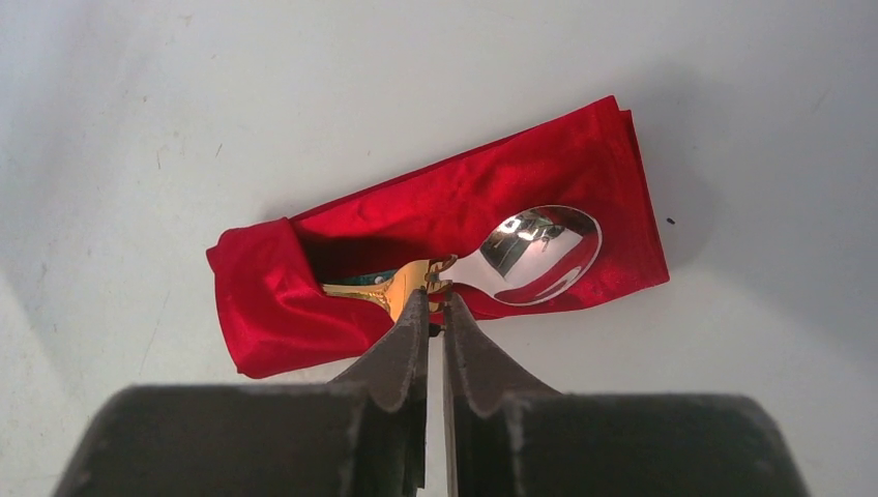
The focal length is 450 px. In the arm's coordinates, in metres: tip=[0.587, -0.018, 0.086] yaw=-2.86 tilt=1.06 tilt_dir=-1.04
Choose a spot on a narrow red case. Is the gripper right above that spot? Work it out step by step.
Narrow red case: at (413, 207)
Where the gripper would land: (486, 299)
Error right in the picture ≈ -0.035 m
Error up in the picture ≈ 0.044 m
Picture right, in the arm's axes = (cos(yaw), sin(yaw)) = (cos(-2.86), sin(-2.86)) = (-0.961, -0.278)
Picture up, in the arm's axes = (-sin(yaw), cos(yaw)) = (0.278, -0.961)
Move = error right * picture right + error up * picture up = -0.035 * (-0.961, -0.278) + 0.044 * (0.278, -0.961) = (0.046, -0.033) m
Target = tip + move = (0.587, -0.018) + (0.046, -0.033) = (0.633, -0.051) m
Length of the move = sqrt(0.046^2 + (-0.033)^2) = 0.057 m
Lined up (within 0.02 m)? 0.057 >= 0.02, so no
